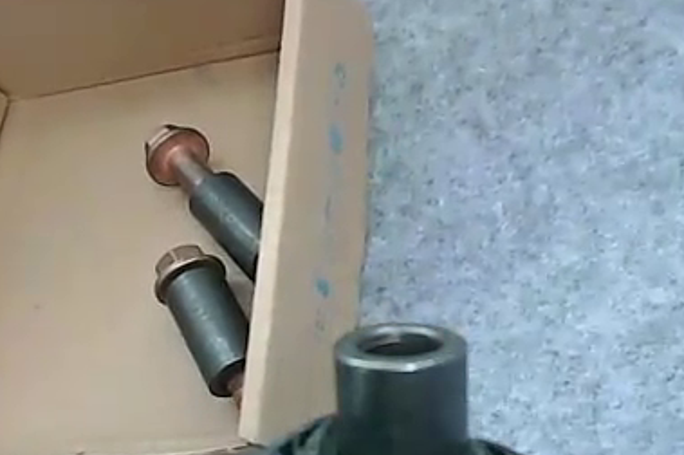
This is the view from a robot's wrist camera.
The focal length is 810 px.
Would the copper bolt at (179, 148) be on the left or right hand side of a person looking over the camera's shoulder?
Left.
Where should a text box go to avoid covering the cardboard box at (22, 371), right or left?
Right.
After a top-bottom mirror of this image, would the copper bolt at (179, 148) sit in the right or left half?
Left.
